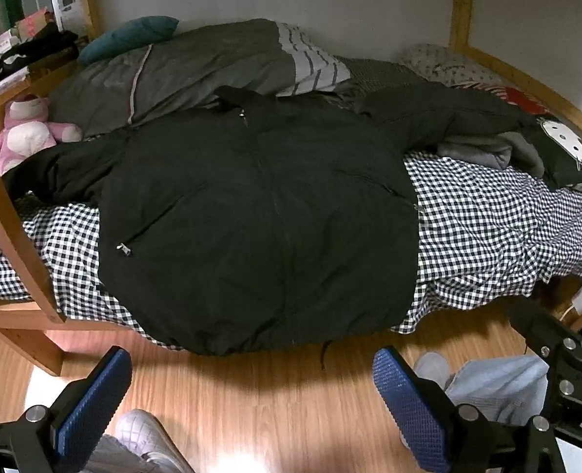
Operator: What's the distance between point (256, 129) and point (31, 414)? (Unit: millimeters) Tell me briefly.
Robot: Measured point to point, point (256, 129) and point (31, 414) are 614 millimeters apart.
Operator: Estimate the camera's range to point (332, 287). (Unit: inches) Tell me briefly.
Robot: Point (332, 287) sits 17.1 inches from the camera.
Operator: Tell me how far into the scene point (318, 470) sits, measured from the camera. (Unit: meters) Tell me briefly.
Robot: Point (318, 470) is at a depth of 0.591 meters.
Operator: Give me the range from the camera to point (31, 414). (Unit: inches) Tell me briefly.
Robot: Measured from the camera, point (31, 414) is 2.0 inches away.
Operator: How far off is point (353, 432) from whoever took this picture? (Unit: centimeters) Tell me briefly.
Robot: Measured from the camera, point (353, 432) is 66.7 centimeters away.
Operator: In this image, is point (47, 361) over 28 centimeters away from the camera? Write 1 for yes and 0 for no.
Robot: 1
